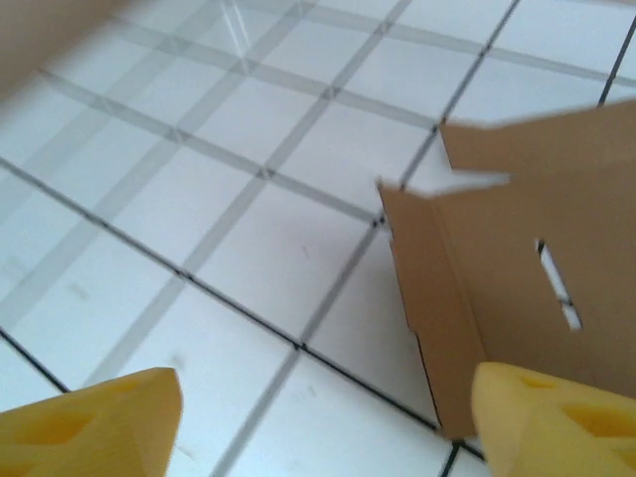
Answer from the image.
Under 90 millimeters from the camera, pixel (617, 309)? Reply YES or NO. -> NO
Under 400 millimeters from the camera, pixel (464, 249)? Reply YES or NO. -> YES
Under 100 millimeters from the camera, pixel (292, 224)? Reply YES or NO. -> NO
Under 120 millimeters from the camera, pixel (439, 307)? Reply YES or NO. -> NO
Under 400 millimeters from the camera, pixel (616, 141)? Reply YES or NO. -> YES
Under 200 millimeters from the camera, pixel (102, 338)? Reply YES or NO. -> NO
